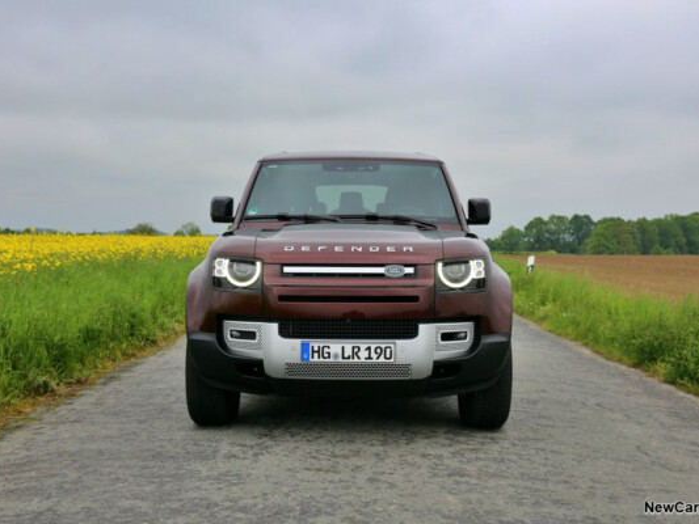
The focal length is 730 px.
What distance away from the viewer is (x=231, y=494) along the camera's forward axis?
3.40 metres

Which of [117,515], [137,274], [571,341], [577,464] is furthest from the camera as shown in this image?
[137,274]

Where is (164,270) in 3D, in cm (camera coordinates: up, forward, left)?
(-16, 1365, 348)

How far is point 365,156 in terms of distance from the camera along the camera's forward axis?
592 centimetres

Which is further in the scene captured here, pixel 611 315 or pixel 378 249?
pixel 611 315

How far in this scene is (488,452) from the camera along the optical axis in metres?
4.26

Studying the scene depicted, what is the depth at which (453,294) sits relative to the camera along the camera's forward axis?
430 cm

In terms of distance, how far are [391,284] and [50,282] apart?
285 inches

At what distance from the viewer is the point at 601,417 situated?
5.33 metres

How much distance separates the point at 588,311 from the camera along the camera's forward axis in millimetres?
11572

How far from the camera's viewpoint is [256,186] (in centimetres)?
583

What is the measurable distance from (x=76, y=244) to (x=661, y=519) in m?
16.6

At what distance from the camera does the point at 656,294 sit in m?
11.5

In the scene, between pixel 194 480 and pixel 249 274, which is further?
pixel 249 274

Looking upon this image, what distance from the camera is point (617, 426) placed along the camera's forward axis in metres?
5.05

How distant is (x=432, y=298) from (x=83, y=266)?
10.2m

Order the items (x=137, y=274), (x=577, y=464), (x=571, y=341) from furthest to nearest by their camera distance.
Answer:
1. (x=137, y=274)
2. (x=571, y=341)
3. (x=577, y=464)

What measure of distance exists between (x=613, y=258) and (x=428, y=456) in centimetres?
5233

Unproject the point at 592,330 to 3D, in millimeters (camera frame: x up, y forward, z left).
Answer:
(-975, 10305, -3438)

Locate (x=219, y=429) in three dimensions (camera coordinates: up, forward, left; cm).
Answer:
(-110, 479, 86)

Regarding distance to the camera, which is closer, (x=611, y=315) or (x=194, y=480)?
(x=194, y=480)

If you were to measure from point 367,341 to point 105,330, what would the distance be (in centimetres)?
436

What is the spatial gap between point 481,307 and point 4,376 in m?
3.54
